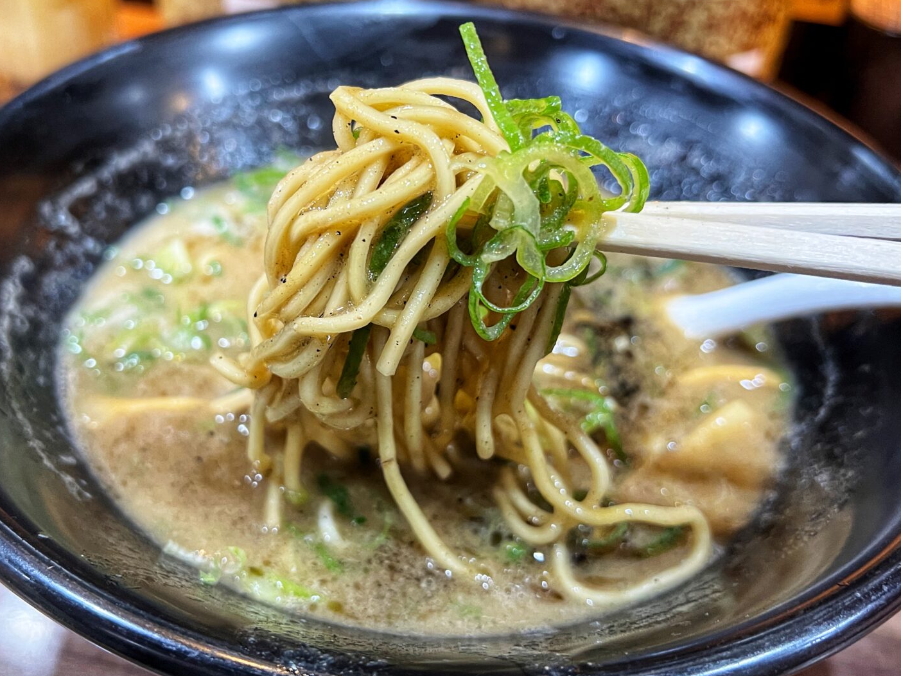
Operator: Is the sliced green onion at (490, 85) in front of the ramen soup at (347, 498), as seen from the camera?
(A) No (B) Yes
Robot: (B) Yes
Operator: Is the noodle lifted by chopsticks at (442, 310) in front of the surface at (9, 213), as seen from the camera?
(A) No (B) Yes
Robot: (B) Yes
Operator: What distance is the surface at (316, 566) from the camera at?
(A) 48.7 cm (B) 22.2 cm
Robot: (B) 22.2 cm
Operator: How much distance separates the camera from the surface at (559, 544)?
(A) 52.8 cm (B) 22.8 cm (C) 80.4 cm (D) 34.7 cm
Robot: (B) 22.8 cm
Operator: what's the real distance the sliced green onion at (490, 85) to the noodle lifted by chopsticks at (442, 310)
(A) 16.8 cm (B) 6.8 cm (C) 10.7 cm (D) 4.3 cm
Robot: (D) 4.3 cm
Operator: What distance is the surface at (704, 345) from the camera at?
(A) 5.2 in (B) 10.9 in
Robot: (B) 10.9 in
